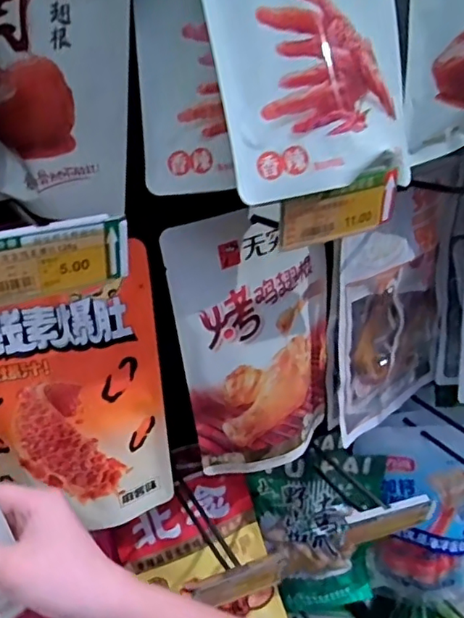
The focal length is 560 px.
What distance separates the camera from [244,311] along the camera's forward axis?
483mm

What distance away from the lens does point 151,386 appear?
18.03 inches

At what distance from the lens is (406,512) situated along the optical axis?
20.50 inches

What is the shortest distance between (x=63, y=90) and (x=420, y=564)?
668 mm

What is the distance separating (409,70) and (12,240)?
319mm

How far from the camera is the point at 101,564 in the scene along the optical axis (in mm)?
334

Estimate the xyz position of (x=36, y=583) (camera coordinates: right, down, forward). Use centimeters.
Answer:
(-11.7, 16.4, 31.3)

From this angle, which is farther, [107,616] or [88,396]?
[88,396]

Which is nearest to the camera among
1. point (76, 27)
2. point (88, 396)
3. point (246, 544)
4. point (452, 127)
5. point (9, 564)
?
point (9, 564)

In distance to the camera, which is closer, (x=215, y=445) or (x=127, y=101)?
(x=127, y=101)

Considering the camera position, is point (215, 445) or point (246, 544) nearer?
point (215, 445)

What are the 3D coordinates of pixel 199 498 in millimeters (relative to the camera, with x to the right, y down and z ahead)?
(-38, 220, 634)

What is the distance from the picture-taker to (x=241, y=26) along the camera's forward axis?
0.330 metres

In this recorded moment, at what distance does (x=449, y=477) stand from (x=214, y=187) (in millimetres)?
493

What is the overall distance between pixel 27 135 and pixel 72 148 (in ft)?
0.106

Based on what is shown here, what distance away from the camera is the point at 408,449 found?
2.296ft

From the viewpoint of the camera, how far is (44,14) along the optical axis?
0.363 m

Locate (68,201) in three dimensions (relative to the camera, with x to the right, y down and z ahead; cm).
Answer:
(-12.0, -7.8, 41.1)

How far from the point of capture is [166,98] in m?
0.384

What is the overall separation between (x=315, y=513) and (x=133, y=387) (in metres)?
0.334

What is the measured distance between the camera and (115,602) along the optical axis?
1.061 ft

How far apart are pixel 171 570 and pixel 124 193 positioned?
1.444 ft

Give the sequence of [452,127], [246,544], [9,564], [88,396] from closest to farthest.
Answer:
1. [9,564]
2. [88,396]
3. [452,127]
4. [246,544]
